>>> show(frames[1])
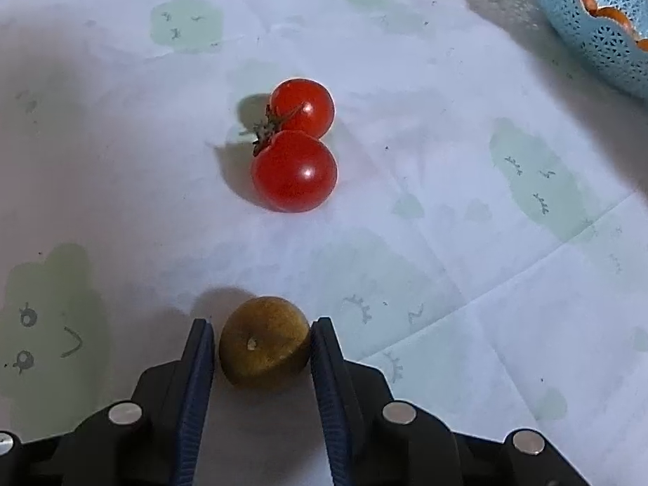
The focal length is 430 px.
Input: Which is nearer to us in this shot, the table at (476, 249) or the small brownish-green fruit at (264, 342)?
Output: the small brownish-green fruit
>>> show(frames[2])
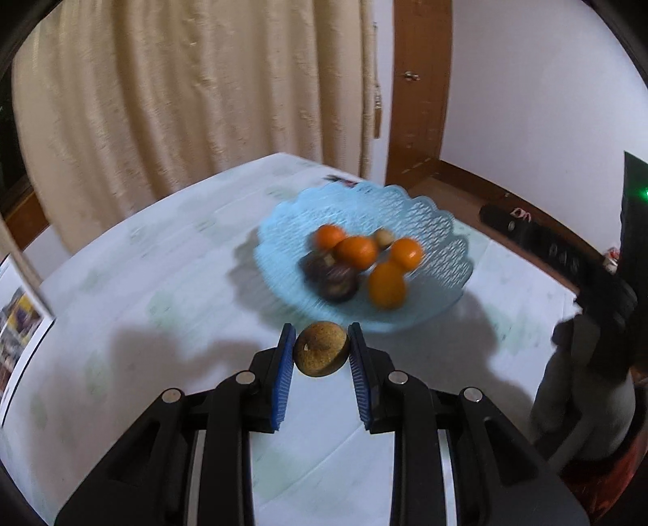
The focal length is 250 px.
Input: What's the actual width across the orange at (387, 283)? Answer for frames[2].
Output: 35 mm
